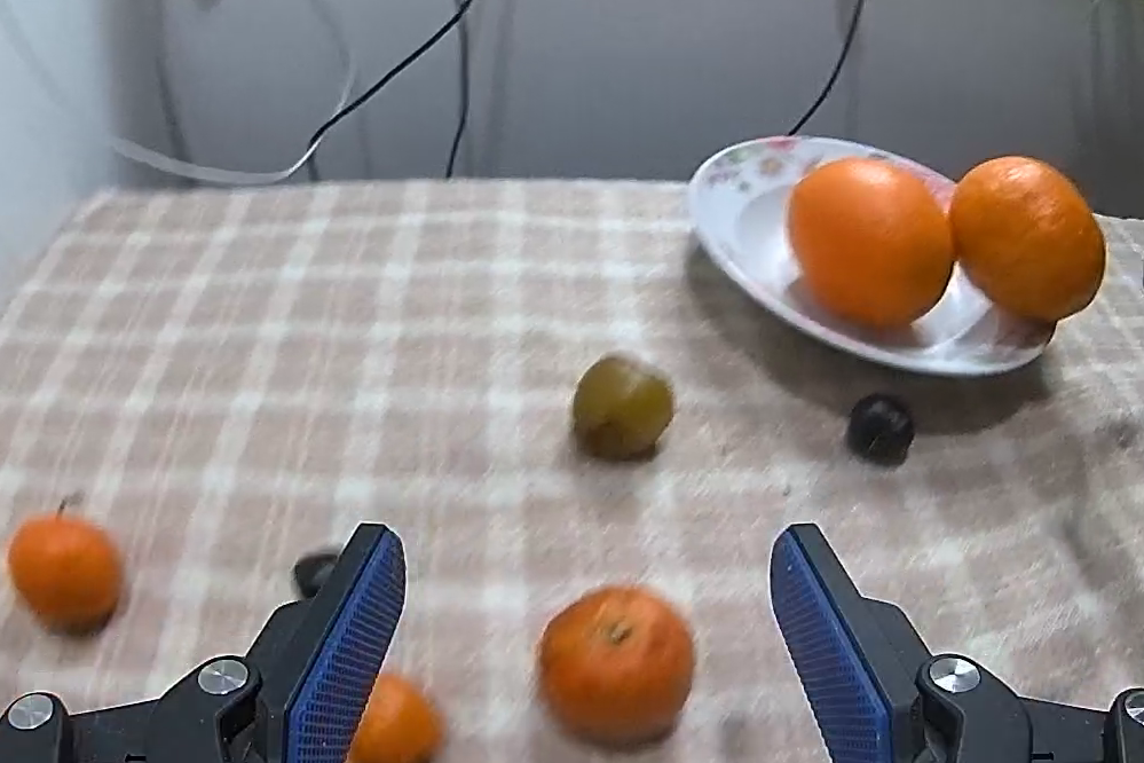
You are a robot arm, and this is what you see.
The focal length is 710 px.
Seen from the reverse side of a transparent slide of this photo, which side of the smaller mandarin @ x=63, y=571 is the greenish plum on: left or right?
=> left
If the hand sits mid-frame, which side of it, left or right, has less room to spare because of the smaller mandarin @ x=63, y=571?
=> left
If a flash went off at the camera, which object would its light reach first, the smaller mandarin @ x=63, y=571 or the greenish plum?
=> the smaller mandarin
Would the greenish plum need a longer hook than the smaller mandarin @ x=63, y=571 to pull it in to the camera?
=> yes
In top-left-origin pixel coordinates, is the y of the greenish plum minus the y of the smaller mandarin @ x=63, y=571 positive or negative?
=> negative
